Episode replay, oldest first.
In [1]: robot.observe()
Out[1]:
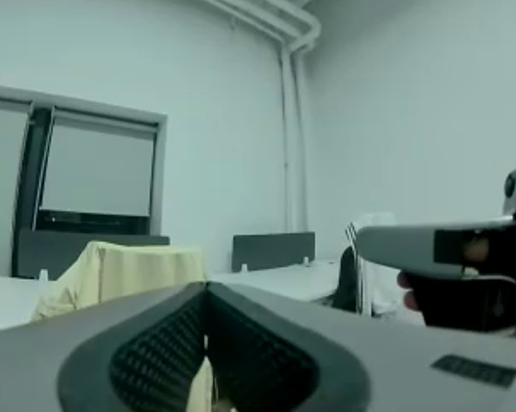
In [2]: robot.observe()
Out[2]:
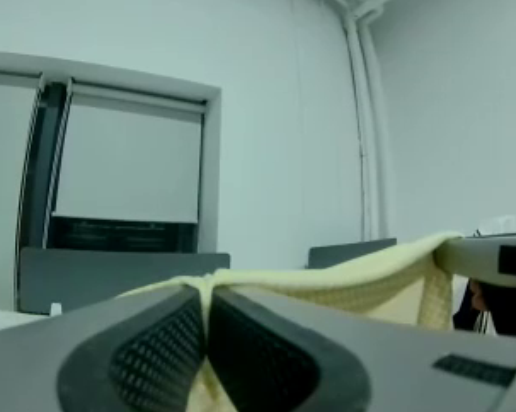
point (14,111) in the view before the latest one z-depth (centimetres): 98
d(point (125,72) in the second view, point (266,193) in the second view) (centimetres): 87
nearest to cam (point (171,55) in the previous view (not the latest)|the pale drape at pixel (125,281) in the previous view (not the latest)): pale drape at pixel (125,281) in the previous view (not the latest)
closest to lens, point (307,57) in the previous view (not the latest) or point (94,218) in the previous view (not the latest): point (94,218) in the previous view (not the latest)
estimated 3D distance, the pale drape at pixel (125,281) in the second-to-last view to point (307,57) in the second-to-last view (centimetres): 253
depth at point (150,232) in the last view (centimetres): 117
